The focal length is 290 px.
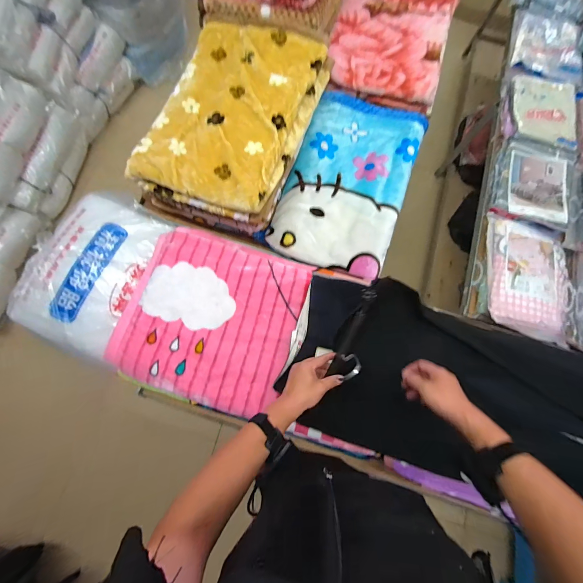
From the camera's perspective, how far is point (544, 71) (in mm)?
1211

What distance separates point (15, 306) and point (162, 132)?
0.733 metres

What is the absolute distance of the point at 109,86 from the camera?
1.528 metres

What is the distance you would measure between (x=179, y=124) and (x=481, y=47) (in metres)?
1.857

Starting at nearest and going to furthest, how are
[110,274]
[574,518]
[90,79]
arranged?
[574,518]
[110,274]
[90,79]

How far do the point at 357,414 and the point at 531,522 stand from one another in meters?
0.516

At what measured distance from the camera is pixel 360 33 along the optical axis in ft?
3.815

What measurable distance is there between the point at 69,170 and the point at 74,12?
717mm

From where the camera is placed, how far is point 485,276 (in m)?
1.049

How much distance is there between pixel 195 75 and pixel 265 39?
0.873 feet

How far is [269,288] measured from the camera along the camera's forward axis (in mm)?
916

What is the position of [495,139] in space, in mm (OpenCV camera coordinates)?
(812, -606, 1191)

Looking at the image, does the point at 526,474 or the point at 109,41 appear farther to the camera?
the point at 109,41

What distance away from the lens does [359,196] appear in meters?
1.052

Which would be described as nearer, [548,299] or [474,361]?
[474,361]

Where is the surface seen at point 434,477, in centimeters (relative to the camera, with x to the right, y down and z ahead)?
(37.0, 48.6, 77.7)

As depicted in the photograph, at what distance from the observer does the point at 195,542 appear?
1.188ft

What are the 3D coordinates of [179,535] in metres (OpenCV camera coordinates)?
(-0.141, 0.304, 0.359)

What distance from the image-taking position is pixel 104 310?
3.063ft

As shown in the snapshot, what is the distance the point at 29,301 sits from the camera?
0.915m

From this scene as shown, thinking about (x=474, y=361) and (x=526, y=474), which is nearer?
(x=526, y=474)

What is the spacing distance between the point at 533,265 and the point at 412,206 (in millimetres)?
774

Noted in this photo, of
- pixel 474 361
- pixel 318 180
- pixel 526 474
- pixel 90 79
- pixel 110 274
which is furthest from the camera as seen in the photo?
pixel 90 79
